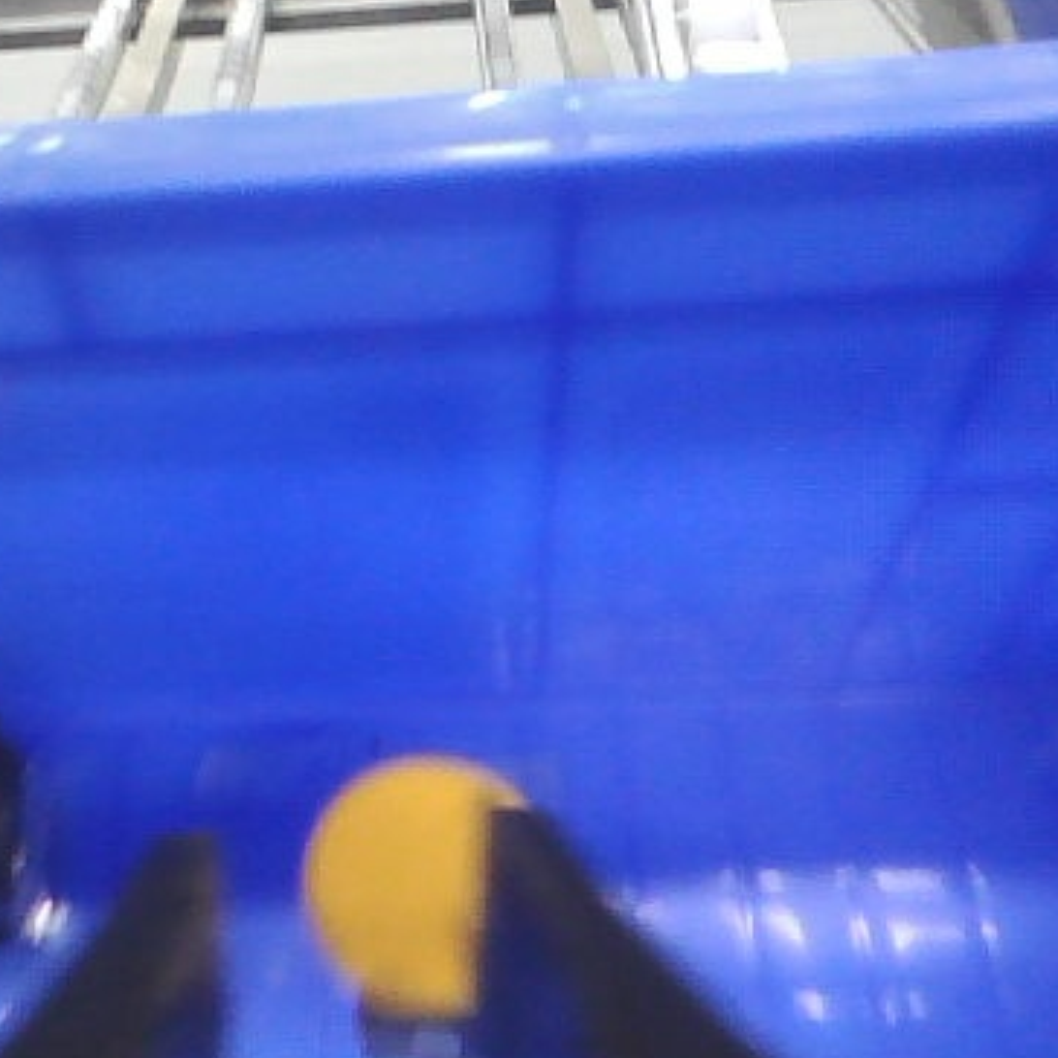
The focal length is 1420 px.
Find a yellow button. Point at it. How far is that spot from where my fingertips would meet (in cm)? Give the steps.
Where the fingertips would meet: at (349, 923), depth ≈ 11.7 cm
Yellow button: at (396, 855), depth ≈ 21.7 cm
Forward = object depth − fingertip depth = 21.7 − 11.7 = 10.0 cm
Right of the fingertips ≈ 0.8 cm
Down from the fingertips ≈ 1.7 cm
Straight-line distance = √(forward² + right² + down²) = √(10.0² + 0.8² + 1.7²) = 10.2 cm
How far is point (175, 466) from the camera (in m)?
0.230
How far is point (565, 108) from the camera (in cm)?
18.4
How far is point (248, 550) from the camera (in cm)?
25.1
